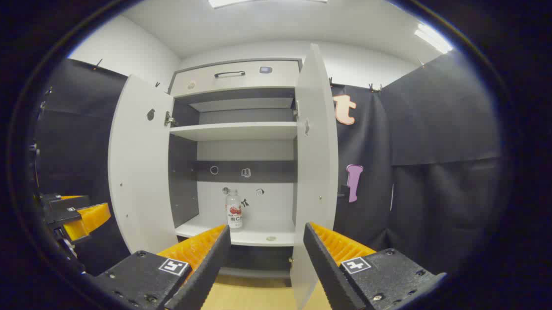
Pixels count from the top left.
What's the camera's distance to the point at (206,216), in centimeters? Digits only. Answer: 66.8
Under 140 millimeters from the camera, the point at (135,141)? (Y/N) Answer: N.
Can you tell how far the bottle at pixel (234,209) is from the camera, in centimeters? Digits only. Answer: 59.2
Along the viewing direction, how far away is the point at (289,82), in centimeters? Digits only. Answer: 45.1
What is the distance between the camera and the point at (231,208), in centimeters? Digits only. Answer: 58.9
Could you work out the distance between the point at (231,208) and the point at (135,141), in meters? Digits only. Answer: 0.460
